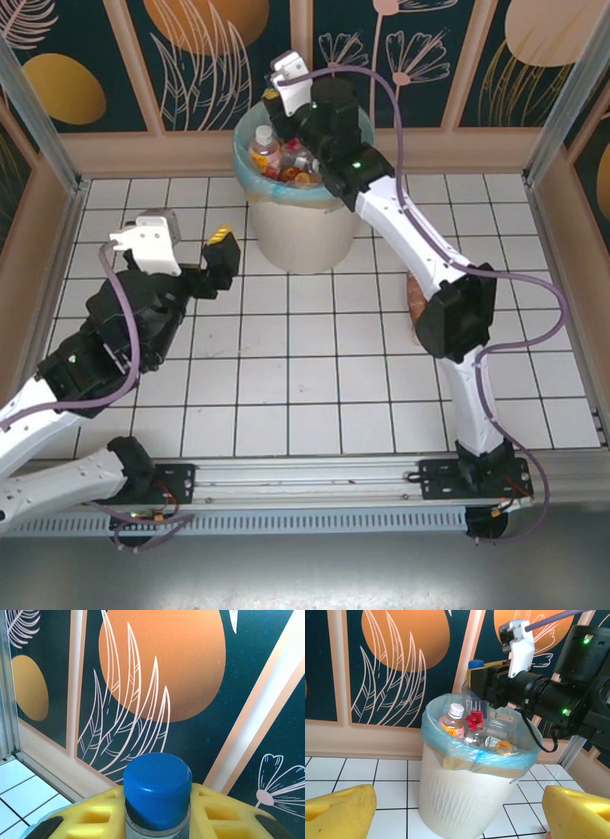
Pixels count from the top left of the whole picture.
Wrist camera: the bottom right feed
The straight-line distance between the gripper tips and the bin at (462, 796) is 0.300 metres.
